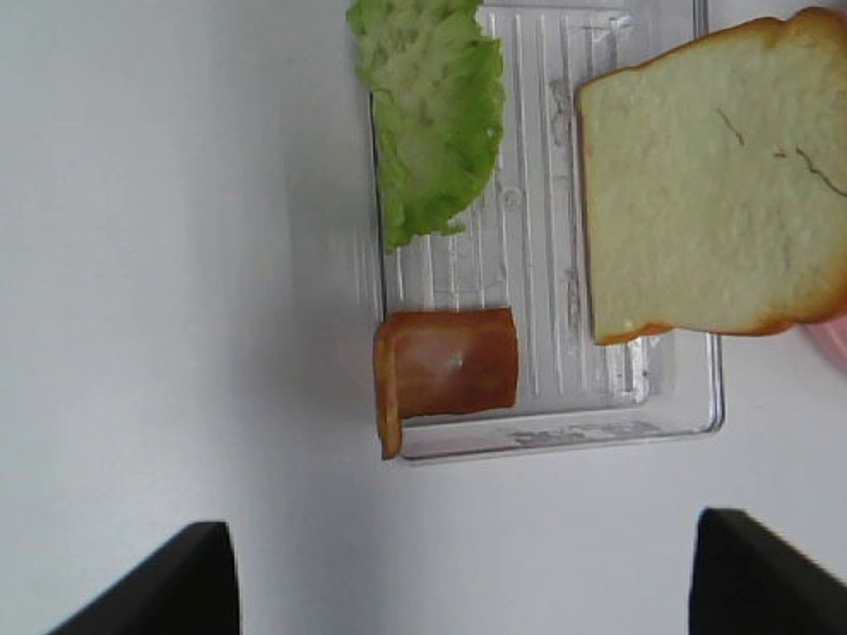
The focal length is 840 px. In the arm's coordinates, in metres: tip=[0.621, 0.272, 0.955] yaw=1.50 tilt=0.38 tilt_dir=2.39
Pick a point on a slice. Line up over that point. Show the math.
Slice: pixel (745, 154)
Where the gripper would land: (310, 388)
Offset right in the image ~ 0.135 m
Offset up in the image ~ 0.088 m
Image right, in the arm's axes = (cos(yaw), sin(yaw)) = (cos(1.50), sin(1.50)) = (0.071, 0.997)
Image up, in the arm's axes = (-sin(yaw), cos(yaw)) = (-0.997, 0.071)
Move = offset right * image right + offset up * image up = 0.135 * (0.071, 0.997) + 0.088 * (-0.997, 0.071) = (-0.078, 0.141) m
Goal = tip + move = (0.621, 0.272) + (-0.078, 0.141) = (0.543, 0.413) m
Distance to move = sqrt((-0.078)**2 + 0.141**2) = 0.161 m
Lined up already (within 0.02 m)? 0.161 >= 0.02, so no
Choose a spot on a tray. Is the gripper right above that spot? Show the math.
Tray: pixel (567, 31)
Where the gripper would land: (310, 388)
Offset right in the image ~ 0.109 m
Offset up in the image ~ 0.152 m
Image right, in the arm's axes = (cos(yaw), sin(yaw)) = (cos(1.50), sin(1.50)) = (0.071, 0.997)
Image up, in the arm's axes = (-sin(yaw), cos(yaw)) = (-0.997, 0.071)
Move = offset right * image right + offset up * image up = 0.109 * (0.071, 0.997) + 0.152 * (-0.997, 0.071) = (-0.144, 0.119) m
Goal = tip + move = (0.621, 0.272) + (-0.144, 0.119) = (0.477, 0.391) m
Distance to move = sqrt((-0.144)**2 + 0.119**2) = 0.187 m
Lined up (within 0.02 m)? 0.187 >= 0.02, so no
